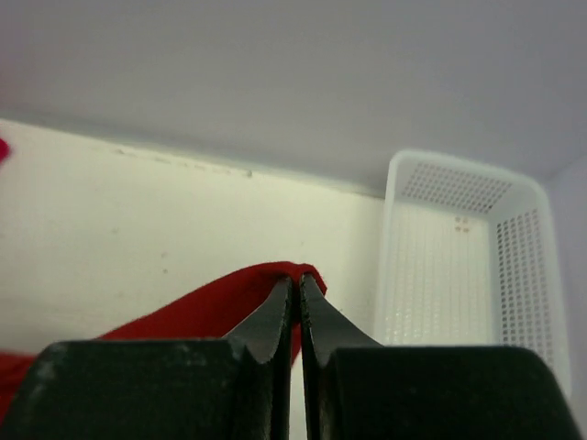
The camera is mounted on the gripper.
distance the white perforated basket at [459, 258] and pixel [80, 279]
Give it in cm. 61.6 centimeters
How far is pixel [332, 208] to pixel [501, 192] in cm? 28.9 centimeters
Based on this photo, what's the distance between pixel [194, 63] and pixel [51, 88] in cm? 26.3 centimeters
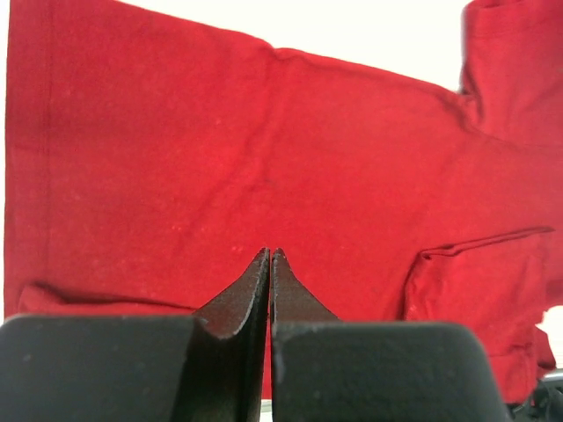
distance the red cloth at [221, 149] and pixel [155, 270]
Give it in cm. 13.2 centimeters
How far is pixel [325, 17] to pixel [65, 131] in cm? 23.8 centimeters
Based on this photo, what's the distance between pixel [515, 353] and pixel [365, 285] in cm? 25.4 centimeters
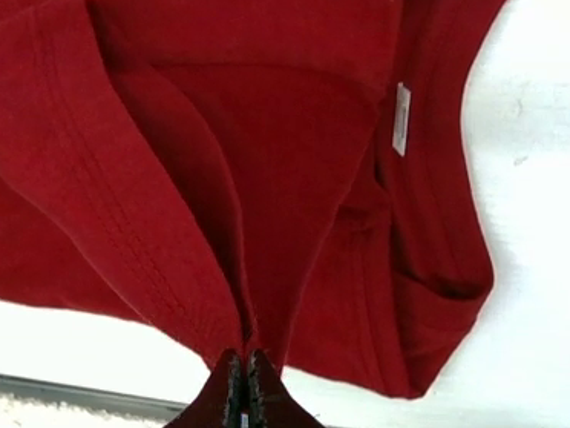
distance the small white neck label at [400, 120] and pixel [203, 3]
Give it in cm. 10.1 centimeters
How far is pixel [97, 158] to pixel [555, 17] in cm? 18.6 centimeters
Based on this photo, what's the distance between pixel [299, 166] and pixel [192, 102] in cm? 5.7 centimeters
